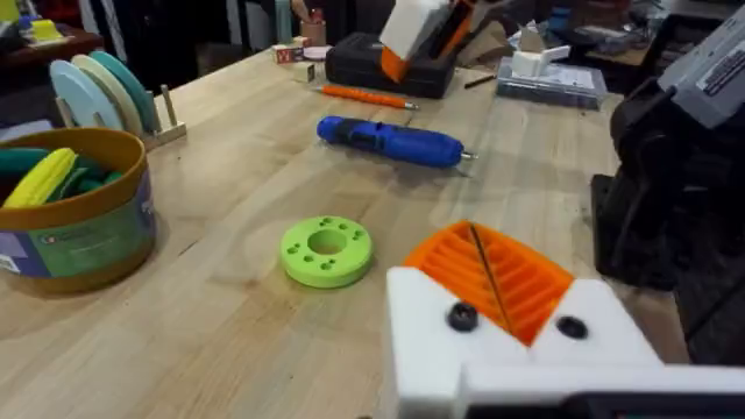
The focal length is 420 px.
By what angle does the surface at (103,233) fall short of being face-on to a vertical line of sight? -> 84°
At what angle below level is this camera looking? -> 35°
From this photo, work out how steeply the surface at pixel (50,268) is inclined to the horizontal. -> 86°
